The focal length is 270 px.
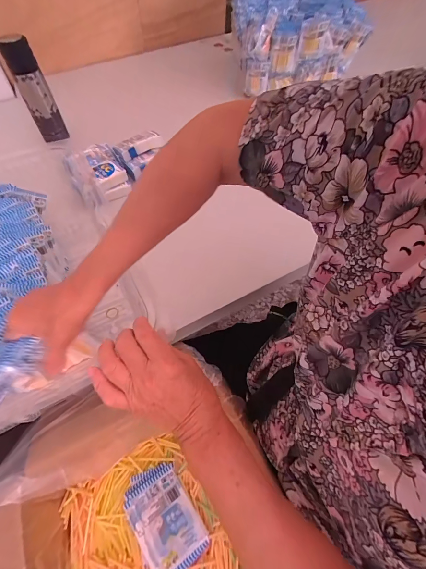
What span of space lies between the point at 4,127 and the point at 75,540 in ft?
4.020

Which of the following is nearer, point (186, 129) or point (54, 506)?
point (186, 129)

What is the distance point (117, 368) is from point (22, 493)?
0.212 metres

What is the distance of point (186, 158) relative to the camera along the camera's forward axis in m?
0.263

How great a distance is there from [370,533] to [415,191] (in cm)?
25.7

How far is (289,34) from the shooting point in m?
0.679

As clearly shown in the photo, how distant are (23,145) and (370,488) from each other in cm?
137.0

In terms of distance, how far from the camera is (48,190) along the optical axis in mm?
1189

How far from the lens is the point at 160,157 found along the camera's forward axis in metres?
0.262

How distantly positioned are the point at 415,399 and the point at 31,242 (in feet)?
1.646

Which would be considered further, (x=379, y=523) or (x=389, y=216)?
(x=379, y=523)

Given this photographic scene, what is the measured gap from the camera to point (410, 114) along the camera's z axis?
0.554 ft

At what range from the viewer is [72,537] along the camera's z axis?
0.376m

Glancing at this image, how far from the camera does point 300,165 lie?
0.719ft

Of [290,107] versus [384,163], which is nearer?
[384,163]

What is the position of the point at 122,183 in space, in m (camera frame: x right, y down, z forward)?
(-0.206, -0.228, 0.590)

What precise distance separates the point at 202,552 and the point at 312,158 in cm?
49.0

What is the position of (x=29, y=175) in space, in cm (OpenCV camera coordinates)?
(-80.0, -47.5, 111.6)

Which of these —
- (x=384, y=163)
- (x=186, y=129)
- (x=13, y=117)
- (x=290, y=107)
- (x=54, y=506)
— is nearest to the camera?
(x=384, y=163)

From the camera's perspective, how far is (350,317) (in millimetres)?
226

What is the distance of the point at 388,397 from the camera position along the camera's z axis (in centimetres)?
21.7

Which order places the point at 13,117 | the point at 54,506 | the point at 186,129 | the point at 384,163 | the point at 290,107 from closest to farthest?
the point at 384,163 → the point at 290,107 → the point at 186,129 → the point at 54,506 → the point at 13,117

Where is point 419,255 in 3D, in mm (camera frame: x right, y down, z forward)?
(138, -20, 192)
